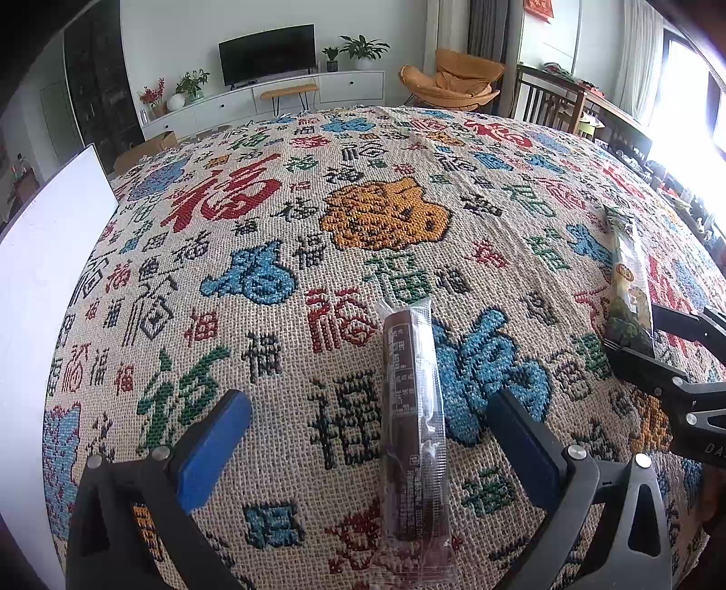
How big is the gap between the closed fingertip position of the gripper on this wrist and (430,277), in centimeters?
6.8

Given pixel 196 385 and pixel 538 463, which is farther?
pixel 196 385

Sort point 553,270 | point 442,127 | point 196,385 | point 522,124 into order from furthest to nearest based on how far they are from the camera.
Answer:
point 522,124 > point 442,127 > point 553,270 > point 196,385

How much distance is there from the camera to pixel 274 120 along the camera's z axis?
36.5 cm

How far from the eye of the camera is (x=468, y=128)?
337 millimetres

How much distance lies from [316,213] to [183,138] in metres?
2.825

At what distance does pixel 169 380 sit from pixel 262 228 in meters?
0.116

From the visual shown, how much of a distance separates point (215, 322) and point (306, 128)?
0.316 meters

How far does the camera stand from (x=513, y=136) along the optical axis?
341 millimetres

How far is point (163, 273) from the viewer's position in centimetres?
15.7

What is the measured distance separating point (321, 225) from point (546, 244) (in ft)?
0.542

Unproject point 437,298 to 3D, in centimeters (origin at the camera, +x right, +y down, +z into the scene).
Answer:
(3.7, -0.7, 14.3)

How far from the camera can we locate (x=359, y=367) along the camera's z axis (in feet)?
0.398

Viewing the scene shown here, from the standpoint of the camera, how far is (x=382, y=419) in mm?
101

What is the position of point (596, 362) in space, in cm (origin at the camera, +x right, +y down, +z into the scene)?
(12.8, 2.8, 11.6)

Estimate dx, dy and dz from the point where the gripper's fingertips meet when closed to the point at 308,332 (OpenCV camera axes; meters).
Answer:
(-0.027, -0.025, 0.001)

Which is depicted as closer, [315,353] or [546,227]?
[315,353]

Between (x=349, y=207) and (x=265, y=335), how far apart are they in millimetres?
112

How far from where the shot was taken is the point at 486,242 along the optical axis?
6.80 inches

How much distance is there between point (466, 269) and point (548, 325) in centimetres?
5.8

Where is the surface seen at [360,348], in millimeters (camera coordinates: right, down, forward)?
(-3, 16, 127)

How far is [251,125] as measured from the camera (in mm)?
362

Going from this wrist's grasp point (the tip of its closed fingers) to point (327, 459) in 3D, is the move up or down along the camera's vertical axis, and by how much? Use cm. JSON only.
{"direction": "down", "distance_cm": 2.2}

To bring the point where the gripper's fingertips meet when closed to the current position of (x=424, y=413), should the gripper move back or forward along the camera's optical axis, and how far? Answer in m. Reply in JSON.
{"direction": "back", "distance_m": 0.039}

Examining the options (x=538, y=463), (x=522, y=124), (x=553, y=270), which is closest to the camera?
(x=538, y=463)

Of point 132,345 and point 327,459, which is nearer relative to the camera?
point 327,459

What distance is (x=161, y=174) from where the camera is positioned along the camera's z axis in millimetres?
272
